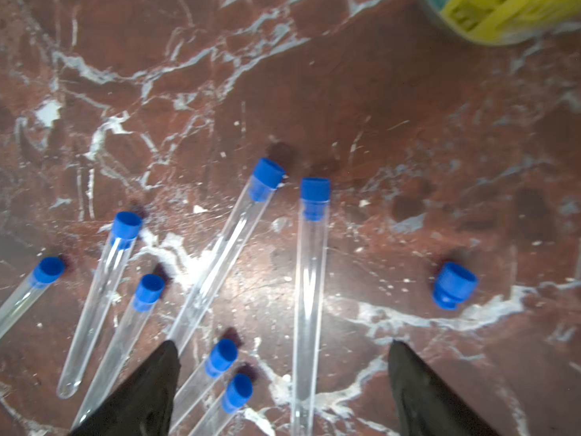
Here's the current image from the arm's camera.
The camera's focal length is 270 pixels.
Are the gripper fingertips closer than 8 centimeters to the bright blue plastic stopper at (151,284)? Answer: Nope.
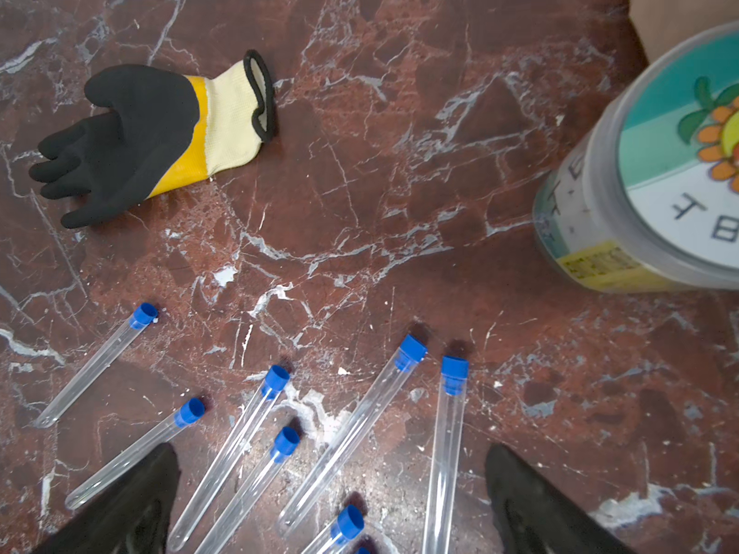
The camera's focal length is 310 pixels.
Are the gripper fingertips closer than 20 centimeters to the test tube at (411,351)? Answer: Yep.
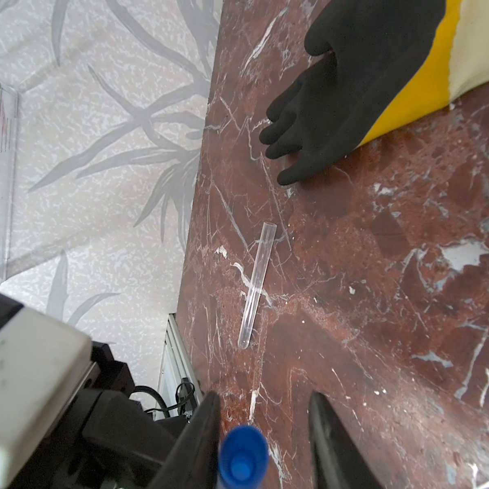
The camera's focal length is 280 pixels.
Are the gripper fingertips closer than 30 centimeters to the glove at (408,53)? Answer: Yep.
